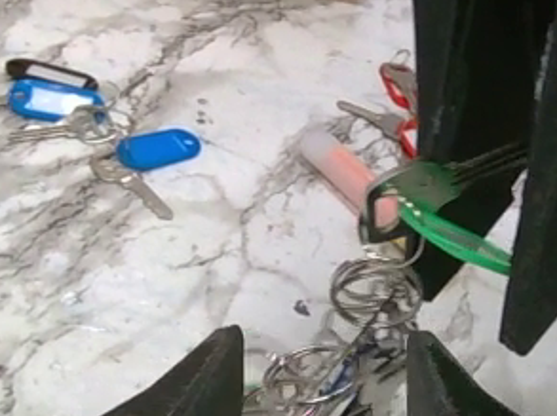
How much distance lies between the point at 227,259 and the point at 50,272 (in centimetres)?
8.2

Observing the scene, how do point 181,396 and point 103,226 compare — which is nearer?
point 181,396

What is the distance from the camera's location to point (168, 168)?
406 mm

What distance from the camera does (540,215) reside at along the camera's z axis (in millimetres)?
156

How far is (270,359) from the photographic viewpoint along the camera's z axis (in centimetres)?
33.4

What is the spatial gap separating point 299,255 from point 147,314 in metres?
0.087

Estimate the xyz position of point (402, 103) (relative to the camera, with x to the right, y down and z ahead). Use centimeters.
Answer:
(8.5, -7.1, 50.8)

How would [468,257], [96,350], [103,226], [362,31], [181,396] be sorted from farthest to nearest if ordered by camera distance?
1. [362,31]
2. [103,226]
3. [96,350]
4. [468,257]
5. [181,396]

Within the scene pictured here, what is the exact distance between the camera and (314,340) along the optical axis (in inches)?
13.74

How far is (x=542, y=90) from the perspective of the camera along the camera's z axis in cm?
15.1

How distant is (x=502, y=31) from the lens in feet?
0.583

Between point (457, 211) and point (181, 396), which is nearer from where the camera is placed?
point (181, 396)

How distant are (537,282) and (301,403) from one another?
178 mm

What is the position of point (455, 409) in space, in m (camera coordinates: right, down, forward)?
(0.024, 0.027, 0.097)

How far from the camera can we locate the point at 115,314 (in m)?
0.332

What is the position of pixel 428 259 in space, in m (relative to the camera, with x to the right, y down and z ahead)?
(0.038, 0.013, 0.186)

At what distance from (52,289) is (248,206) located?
112 millimetres

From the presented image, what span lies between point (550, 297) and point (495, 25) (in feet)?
0.216

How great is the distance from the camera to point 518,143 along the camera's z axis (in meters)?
0.197

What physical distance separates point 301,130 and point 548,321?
30.2 centimetres

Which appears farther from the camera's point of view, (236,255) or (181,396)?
(236,255)

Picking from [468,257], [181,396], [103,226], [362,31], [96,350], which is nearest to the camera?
[181,396]

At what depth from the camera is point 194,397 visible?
0.107 m
